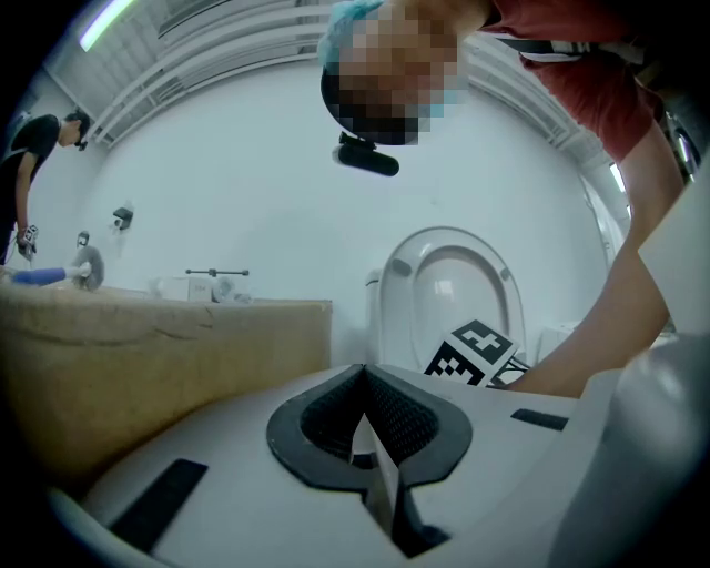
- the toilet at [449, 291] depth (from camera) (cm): 32.1
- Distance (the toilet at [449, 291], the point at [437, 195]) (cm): 48.6
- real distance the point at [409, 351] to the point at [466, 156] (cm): 100.8
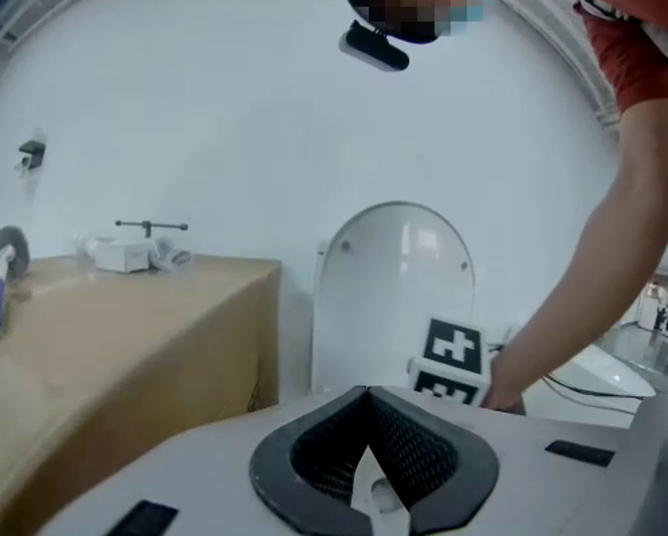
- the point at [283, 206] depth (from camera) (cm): 52.0
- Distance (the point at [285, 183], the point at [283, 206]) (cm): 6.2
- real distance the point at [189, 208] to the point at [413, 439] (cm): 61.3
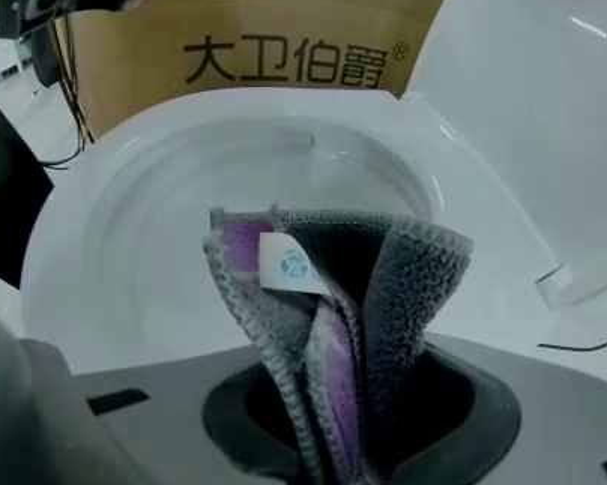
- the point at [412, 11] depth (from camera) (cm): 23.4
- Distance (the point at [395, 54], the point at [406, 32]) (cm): 4.6
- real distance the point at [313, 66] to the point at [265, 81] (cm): 8.6
